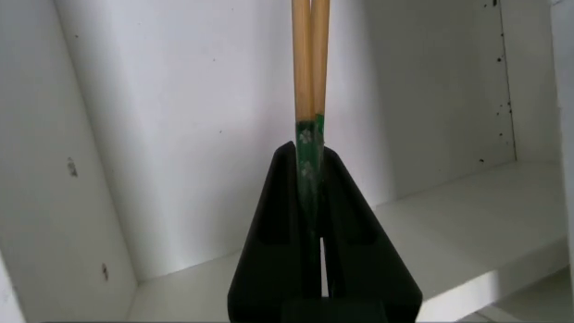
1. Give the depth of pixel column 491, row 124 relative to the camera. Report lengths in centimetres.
31.6 centimetres
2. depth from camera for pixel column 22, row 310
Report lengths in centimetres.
9.9 centimetres
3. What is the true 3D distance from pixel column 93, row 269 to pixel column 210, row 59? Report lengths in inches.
6.5 inches
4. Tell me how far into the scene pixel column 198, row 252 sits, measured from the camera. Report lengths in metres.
0.243 metres
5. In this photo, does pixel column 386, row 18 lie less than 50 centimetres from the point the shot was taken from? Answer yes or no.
yes
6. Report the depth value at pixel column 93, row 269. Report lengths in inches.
6.2 inches
